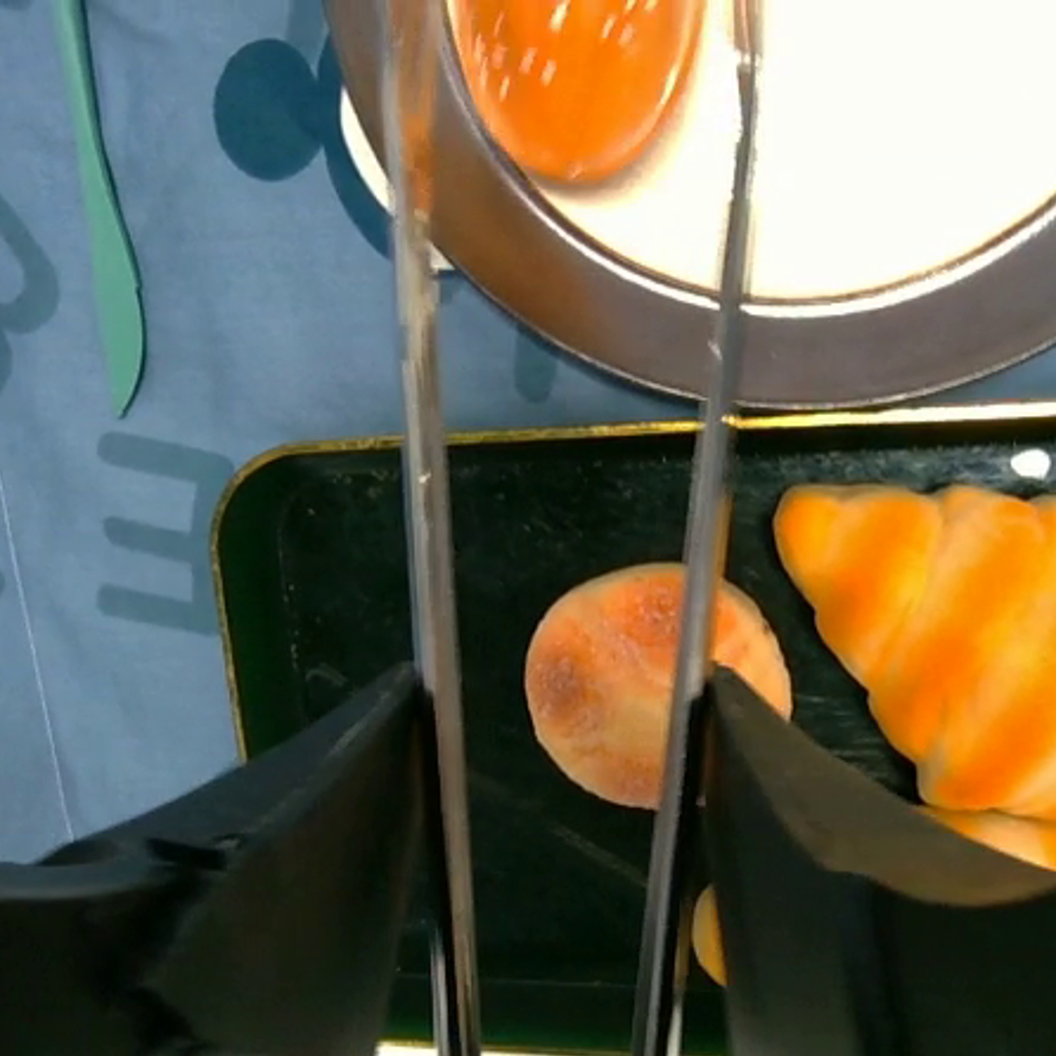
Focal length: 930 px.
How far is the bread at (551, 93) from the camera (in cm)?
21.0
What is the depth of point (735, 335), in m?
0.22
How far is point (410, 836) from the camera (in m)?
0.14
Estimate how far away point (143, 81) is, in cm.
25.2
